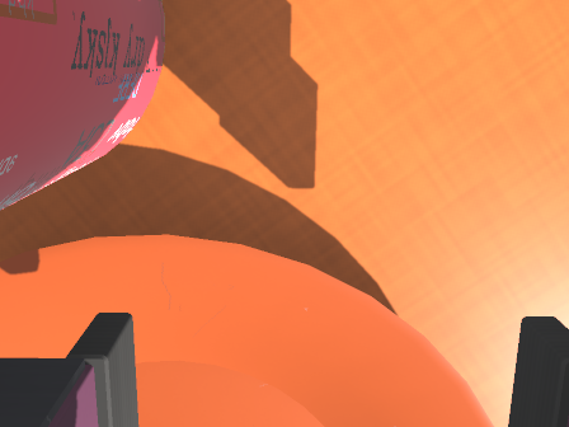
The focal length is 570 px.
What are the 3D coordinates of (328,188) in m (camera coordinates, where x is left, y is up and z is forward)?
(-0.012, 0.007, 0.152)

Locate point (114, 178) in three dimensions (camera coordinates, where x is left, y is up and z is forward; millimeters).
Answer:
(45, 9, 151)

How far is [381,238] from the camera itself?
0.155m

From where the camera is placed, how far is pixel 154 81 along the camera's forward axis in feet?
0.447

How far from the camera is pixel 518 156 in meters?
0.150

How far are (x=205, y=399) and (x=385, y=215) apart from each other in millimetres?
73

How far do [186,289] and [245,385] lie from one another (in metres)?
0.038

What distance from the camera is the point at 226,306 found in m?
0.146

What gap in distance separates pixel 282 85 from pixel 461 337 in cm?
8.6

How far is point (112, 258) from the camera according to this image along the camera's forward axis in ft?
0.447

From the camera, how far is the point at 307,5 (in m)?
0.140

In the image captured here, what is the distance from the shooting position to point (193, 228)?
6.09 inches

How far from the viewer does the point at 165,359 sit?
0.524 feet

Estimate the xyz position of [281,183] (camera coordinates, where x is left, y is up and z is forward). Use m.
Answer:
(0.001, 0.008, 0.152)

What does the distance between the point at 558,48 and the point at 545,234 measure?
48 mm

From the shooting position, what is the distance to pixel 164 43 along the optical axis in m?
0.137

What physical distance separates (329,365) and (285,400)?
0.021 meters
